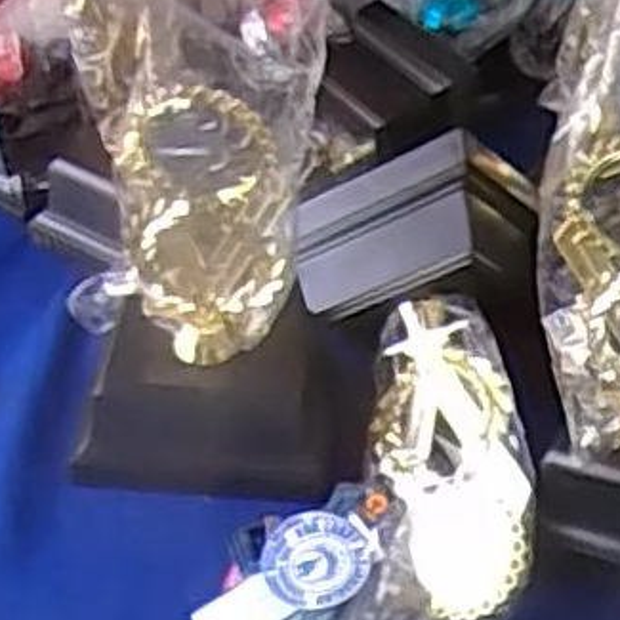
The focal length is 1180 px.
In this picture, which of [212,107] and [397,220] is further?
[397,220]

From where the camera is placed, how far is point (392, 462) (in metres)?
0.563

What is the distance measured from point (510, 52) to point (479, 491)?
1.138 feet

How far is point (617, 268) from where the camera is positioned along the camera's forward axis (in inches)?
18.32

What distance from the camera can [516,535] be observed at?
1.711ft

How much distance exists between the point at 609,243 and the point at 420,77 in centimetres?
19.5

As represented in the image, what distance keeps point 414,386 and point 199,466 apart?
4.30 inches

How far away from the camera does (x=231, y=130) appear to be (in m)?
0.454

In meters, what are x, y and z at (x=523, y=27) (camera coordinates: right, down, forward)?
(0.140, -0.185, 0.756)

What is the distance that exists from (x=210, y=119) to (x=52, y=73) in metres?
0.241

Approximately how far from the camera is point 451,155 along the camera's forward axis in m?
0.551

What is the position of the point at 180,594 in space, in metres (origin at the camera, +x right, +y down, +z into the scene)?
(-0.056, 0.123, 0.530)

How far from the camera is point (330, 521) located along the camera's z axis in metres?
0.548

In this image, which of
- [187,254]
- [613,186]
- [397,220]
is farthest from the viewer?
[397,220]

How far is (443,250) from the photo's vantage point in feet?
1.853

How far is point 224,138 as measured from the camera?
457 millimetres

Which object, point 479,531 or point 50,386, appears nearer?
point 479,531

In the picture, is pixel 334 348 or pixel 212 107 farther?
pixel 334 348

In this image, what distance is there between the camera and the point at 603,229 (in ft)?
1.492

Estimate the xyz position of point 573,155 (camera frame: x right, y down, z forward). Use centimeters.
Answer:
(10.2, -6.0, 45.3)

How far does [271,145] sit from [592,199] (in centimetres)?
12.6

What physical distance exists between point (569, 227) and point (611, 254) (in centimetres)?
2.1

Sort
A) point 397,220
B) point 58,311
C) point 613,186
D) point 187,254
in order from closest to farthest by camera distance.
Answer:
point 613,186, point 187,254, point 397,220, point 58,311
